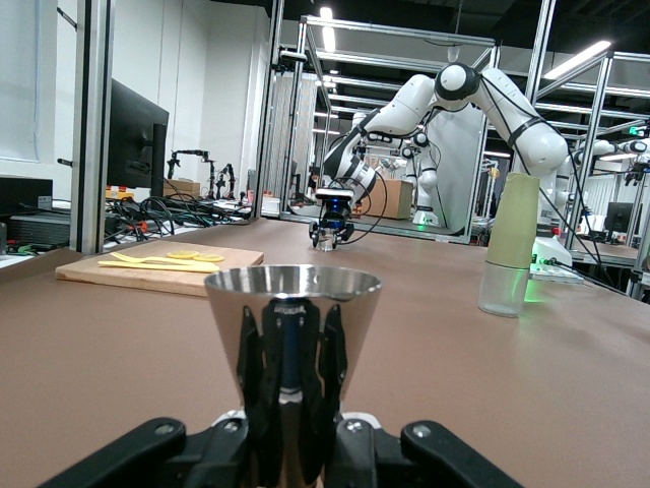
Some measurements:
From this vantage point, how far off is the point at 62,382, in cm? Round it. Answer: 30
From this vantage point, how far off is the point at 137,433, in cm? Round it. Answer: 10
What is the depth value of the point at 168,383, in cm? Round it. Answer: 31
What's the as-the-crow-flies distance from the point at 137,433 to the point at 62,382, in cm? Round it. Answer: 25
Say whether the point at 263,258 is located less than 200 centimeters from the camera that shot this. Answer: yes
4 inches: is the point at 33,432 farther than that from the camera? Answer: yes
